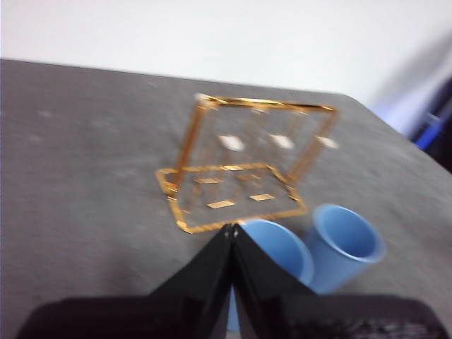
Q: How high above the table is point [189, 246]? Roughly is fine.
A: 0cm.
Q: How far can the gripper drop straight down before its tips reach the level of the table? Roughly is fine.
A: 24cm.
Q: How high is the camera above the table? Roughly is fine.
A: 34cm.
